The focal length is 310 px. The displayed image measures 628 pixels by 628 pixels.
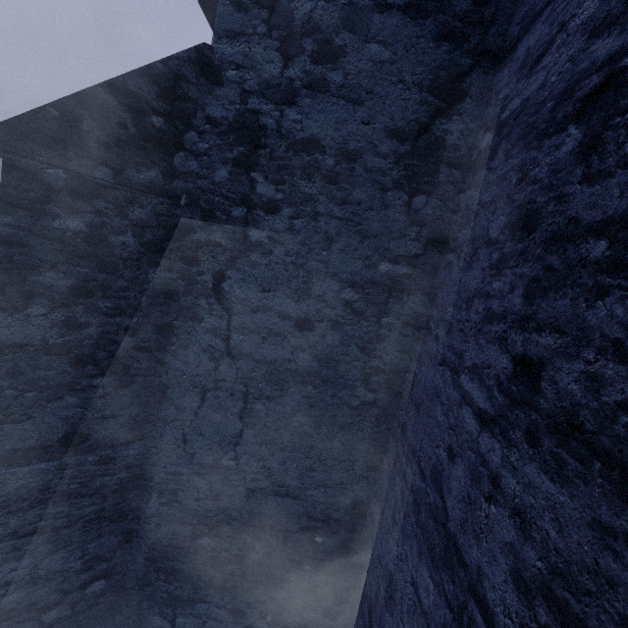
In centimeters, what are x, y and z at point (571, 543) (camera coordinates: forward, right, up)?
(106, 87, -78)

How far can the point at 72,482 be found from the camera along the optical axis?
2.94 m

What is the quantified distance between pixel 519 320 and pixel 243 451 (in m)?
2.77

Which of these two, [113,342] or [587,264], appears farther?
[113,342]

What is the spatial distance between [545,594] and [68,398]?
3.41m

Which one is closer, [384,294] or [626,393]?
[626,393]

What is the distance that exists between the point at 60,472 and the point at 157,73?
3.53 m

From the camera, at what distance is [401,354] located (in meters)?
3.00

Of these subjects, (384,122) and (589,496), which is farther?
(384,122)

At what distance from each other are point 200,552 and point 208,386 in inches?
75.4

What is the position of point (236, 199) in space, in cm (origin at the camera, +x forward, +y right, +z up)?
(285, -70, 104)

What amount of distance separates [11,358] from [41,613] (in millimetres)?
2720

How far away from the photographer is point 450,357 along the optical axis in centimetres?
224

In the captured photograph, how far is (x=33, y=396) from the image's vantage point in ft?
8.55

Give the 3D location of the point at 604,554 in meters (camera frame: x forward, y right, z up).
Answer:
(0.96, 0.88, -0.73)

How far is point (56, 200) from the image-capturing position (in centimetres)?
238

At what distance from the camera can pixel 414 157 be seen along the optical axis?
275 cm

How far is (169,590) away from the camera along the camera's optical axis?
3.51 metres

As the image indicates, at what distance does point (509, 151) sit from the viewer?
2.10m

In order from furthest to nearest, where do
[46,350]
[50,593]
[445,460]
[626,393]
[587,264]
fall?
[50,593], [46,350], [445,460], [587,264], [626,393]

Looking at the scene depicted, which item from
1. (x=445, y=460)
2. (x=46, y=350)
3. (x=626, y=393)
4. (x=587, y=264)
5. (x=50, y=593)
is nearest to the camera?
(x=626, y=393)

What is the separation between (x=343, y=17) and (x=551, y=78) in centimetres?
176

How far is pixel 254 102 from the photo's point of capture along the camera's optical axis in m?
2.72
